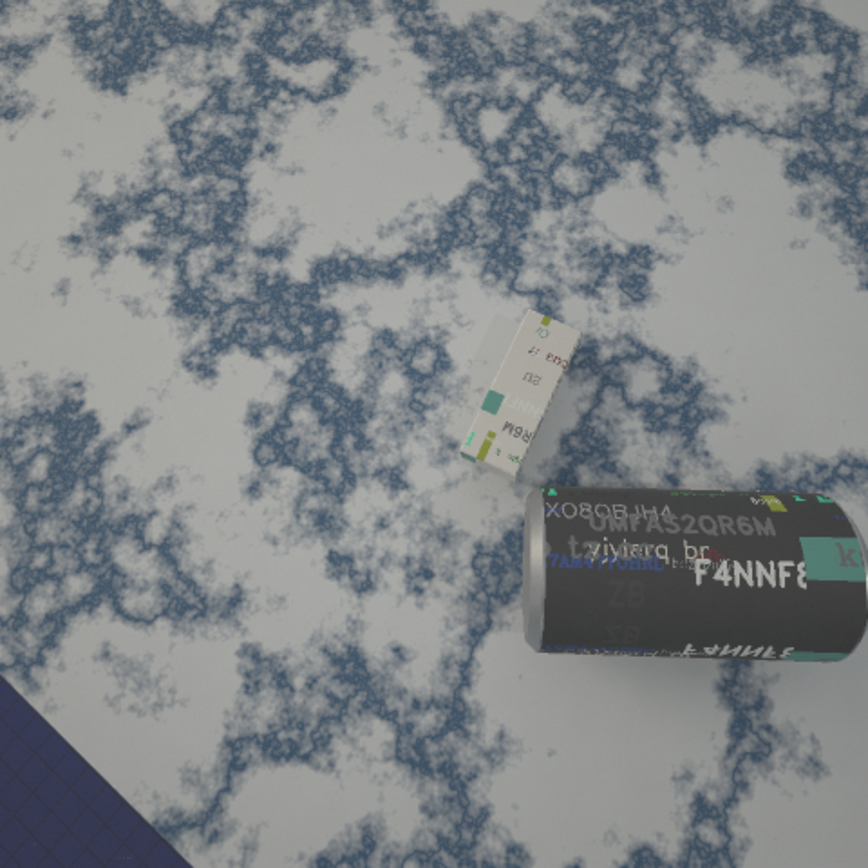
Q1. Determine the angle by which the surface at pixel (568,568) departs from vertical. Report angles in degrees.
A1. approx. 89 degrees

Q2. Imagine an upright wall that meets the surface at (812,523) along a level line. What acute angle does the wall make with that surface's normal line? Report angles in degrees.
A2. approx. 35 degrees

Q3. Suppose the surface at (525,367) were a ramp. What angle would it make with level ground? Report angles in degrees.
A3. approx. 0 degrees

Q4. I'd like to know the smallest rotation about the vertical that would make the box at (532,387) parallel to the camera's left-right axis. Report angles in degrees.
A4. approx. 64 degrees

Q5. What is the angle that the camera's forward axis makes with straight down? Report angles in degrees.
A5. approx. 14 degrees

